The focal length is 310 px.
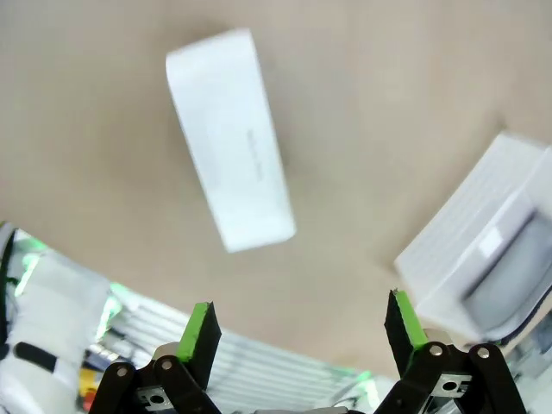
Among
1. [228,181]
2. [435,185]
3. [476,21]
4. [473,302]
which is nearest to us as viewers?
[228,181]

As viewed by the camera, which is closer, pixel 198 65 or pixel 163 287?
pixel 198 65

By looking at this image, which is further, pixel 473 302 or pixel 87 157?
pixel 473 302

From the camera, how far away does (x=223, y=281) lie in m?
0.313

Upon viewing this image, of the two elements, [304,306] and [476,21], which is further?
[304,306]

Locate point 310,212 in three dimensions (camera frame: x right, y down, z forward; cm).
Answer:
(2.6, -1.0, 29.0)

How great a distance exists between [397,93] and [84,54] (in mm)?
256

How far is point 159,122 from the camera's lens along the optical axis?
21.9 cm

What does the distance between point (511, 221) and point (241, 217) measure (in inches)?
15.38

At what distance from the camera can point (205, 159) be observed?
168mm

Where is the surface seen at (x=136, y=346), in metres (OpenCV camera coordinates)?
(-0.279, 0.236, 0.522)

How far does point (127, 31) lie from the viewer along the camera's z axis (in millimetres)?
176

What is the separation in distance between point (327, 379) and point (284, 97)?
2.402 ft

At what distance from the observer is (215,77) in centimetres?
14.5

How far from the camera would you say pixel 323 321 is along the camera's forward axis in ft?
1.247

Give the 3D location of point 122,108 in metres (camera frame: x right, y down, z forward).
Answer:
(-0.121, -0.087, 0.205)

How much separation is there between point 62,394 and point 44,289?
15.7 centimetres

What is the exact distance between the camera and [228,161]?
171mm

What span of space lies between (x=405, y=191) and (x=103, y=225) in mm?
293

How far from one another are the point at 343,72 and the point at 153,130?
6.14 inches

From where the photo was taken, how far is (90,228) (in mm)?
251

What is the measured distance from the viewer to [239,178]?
178 millimetres

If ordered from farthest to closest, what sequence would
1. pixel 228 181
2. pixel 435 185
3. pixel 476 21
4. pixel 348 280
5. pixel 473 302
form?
1. pixel 473 302
2. pixel 348 280
3. pixel 435 185
4. pixel 476 21
5. pixel 228 181
